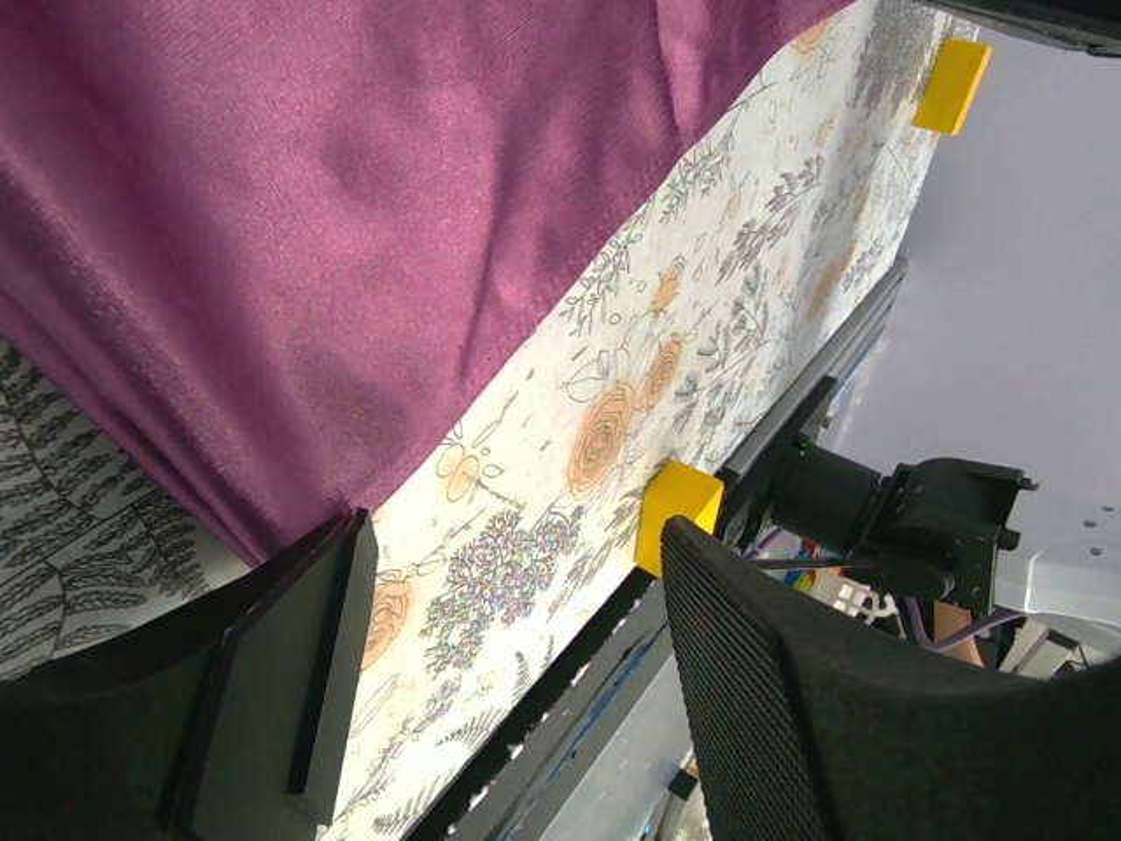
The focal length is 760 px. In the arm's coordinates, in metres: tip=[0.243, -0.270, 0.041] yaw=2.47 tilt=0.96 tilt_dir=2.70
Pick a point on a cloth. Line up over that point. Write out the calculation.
Cloth: pixel (263, 202)
Going straight down, the gripper lands at: (404, 466)
Error right in the picture ≈ -0.021 m
Error up in the picture ≈ 0.066 m
Picture right, in the arm's axes = (cos(yaw), sin(yaw)) = (cos(2.47), sin(2.47)) = (-0.783, 0.622)
Picture up, in the arm's axes = (-sin(yaw), cos(yaw)) = (-0.622, -0.783)
Move = error right · picture right + error up · picture up = -0.021 · (-0.783, 0.622) + 0.066 · (-0.622, -0.783) = (-0.025, -0.065) m
Target = tip + move = (0.243, -0.270) + (-0.025, -0.065) = (0.218, -0.335) m
Length of the move = √((-0.025)² + (-0.065)²) = 0.070 m
Lined up to begin with (within 0.02 m)? 0.070 ≥ 0.02, so no
